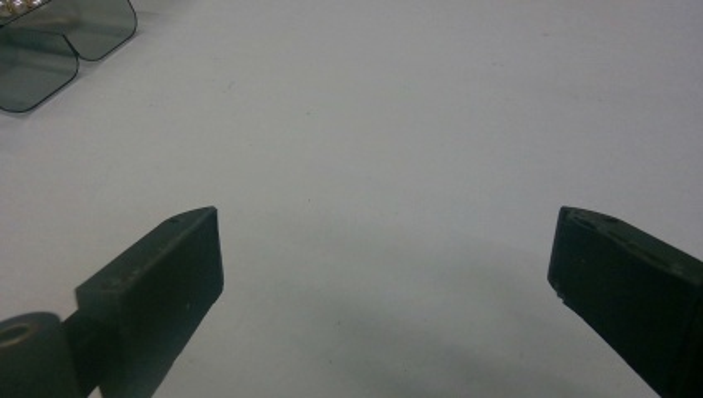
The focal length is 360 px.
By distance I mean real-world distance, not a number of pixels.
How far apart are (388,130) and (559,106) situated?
0.321ft

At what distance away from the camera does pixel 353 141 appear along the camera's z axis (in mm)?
195

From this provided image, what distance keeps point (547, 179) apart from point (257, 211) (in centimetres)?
13.7

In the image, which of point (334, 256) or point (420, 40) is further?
point (420, 40)

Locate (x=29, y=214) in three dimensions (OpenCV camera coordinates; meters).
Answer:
(-0.163, 0.008, 0.181)

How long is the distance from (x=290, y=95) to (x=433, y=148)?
9.8cm

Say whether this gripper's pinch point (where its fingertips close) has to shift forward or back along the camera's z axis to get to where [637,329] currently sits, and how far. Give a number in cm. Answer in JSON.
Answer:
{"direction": "back", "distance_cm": 4.4}

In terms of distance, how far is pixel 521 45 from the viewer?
0.246 meters

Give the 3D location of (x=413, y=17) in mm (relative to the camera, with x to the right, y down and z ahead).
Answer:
(50, -143, 284)

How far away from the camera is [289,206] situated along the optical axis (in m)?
0.169

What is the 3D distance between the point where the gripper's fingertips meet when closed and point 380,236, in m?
0.044

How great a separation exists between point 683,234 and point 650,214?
1.3 cm

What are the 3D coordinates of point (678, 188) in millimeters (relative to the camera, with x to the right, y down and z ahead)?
(148, -5, 161)

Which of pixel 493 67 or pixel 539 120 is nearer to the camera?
pixel 539 120

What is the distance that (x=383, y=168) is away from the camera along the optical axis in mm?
180

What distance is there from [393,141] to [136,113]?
166mm

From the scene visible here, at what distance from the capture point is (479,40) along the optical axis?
0.830 ft

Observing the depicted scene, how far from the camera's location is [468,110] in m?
0.205

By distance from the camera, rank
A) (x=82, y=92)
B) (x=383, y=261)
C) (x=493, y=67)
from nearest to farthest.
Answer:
(x=383, y=261) < (x=493, y=67) < (x=82, y=92)

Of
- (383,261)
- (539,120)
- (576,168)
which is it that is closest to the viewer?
(383,261)

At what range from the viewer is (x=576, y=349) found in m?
0.121

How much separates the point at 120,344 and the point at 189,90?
0.221 metres

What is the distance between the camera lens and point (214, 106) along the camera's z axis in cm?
22.6

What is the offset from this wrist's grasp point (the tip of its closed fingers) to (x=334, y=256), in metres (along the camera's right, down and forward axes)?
(-0.016, 0.017, 0.038)

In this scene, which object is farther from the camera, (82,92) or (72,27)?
(72,27)

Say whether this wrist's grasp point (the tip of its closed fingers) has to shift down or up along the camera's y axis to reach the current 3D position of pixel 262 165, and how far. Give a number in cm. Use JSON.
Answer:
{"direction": "up", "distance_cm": 2.4}

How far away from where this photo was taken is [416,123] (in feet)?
0.658
